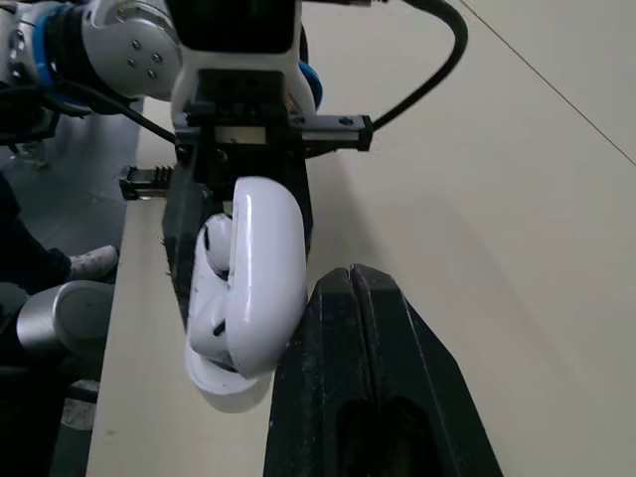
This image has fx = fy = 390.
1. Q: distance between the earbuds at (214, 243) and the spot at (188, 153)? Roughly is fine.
0.07 m
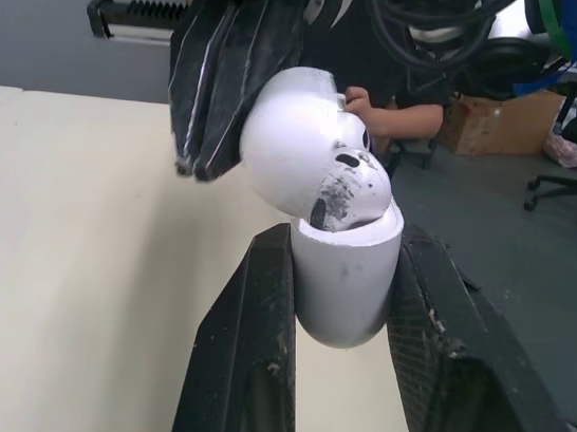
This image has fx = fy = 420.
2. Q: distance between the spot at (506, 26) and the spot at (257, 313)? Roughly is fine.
0.27 m
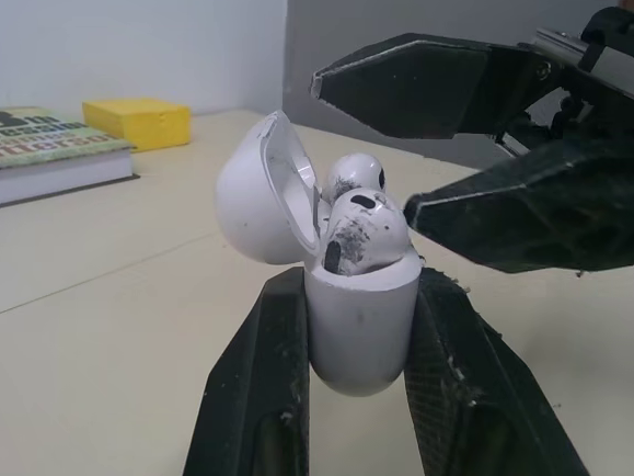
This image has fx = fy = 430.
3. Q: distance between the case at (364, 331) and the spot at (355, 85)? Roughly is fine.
0.06 m
